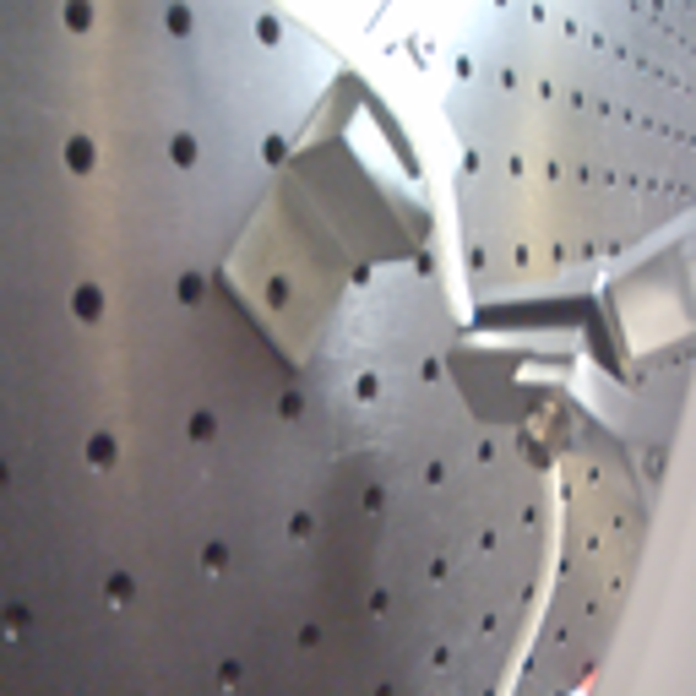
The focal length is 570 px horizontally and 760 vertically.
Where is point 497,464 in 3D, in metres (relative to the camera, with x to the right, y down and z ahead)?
(0.050, 0.029, 0.193)

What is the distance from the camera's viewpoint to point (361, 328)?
0.16 metres

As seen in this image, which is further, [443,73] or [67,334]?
[443,73]

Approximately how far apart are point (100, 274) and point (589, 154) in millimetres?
199

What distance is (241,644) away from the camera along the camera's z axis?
0.14 metres

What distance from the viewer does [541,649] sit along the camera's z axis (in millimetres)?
216

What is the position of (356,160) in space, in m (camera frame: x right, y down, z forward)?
(0.001, -0.031, 0.120)

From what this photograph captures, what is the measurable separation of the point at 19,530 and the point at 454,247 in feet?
0.34

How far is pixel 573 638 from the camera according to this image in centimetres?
23.1

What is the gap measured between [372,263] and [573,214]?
115 mm

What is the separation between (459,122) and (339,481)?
0.09 metres

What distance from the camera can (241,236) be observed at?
5.12 inches

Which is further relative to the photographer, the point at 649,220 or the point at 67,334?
the point at 649,220

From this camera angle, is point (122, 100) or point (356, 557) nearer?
point (122, 100)

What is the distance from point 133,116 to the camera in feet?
0.38

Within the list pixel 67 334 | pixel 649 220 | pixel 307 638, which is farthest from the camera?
pixel 649 220

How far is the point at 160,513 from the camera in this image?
123 mm

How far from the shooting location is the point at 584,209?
22.4 centimetres

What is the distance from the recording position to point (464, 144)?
0.18 m

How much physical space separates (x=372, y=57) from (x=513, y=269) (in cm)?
10.3

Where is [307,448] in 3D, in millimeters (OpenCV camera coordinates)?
(-12, 19, 147)

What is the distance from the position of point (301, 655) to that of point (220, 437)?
0.05 m

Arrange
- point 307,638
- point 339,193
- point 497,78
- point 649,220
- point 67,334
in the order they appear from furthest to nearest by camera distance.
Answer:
point 649,220 → point 497,78 → point 307,638 → point 339,193 → point 67,334
